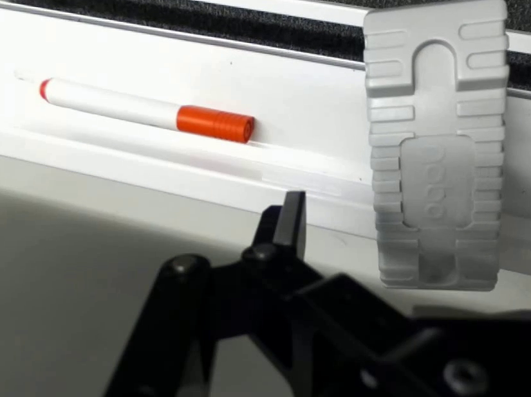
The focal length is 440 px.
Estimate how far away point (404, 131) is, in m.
0.18
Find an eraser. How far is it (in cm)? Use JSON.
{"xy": [436, 153], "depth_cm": 17.7}
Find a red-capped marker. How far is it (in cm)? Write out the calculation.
Position in the image: (147, 110)
Opposite edges: (39, 90), (253, 131)
Size in pixels = sqrt((253 - 39)^2 + (131 - 90)^2) = 218 px
Real size ≈ 13.8 cm
Distance from the camera = focal length * real size / size in pixels = 440 * 13.8 / 218 = 27.9 cm
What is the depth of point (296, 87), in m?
0.25
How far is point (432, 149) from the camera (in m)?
0.18
